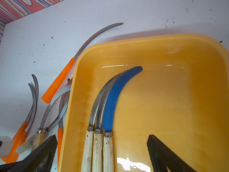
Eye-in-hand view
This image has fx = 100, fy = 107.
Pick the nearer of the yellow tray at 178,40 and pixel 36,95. The yellow tray at 178,40
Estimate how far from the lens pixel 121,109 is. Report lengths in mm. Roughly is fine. Around 233 mm
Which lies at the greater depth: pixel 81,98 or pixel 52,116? Pixel 52,116
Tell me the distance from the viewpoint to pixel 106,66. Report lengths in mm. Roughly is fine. Around 261 mm
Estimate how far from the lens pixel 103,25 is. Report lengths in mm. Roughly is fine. Around 300 mm
